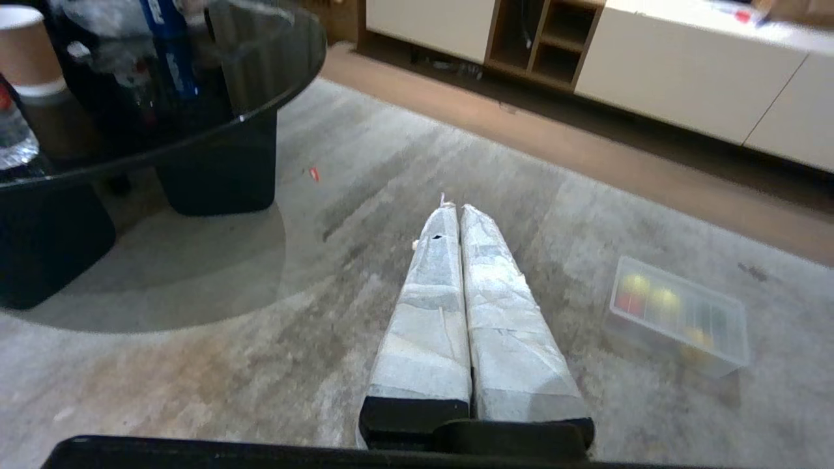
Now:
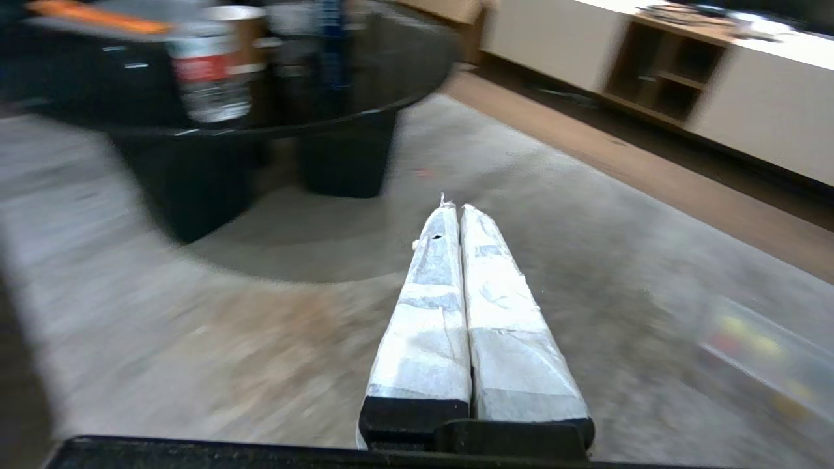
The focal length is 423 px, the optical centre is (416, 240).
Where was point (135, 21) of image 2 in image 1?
out of view
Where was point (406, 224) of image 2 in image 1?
[305, 234]
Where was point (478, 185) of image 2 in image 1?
[380, 177]
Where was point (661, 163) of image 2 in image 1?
[554, 127]
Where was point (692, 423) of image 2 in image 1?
[613, 390]
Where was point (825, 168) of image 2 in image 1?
[692, 115]
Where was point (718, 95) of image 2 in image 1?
[596, 55]
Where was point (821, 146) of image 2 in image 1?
[686, 95]
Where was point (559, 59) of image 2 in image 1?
[442, 30]
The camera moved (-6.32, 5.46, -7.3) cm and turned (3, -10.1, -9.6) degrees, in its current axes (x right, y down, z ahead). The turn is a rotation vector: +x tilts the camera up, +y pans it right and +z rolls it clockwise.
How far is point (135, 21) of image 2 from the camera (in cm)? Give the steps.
Same point in image 1: out of view, so can't triangulate
Depth by eye ≈ 90.5 cm
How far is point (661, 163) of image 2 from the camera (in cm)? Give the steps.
Same point in image 1: (554, 127)
Lens distortion: small
Corrected for the turn = (554, 127) rotated by (-3, 10.1, 9.6) degrees = (657, 175)
Parallax in y = 175 - 163 = 12 px
Pixels from centre = 175 - 240 = -65 px
Depth = (focal length * move down - pixels from centre * move ahead) / parallax = (423 * 5.46 - (-65) * (-7.3)) / 12 = (2309.58 - 474.5) / 12 = 1835.08 / 12 = 152.9 cm
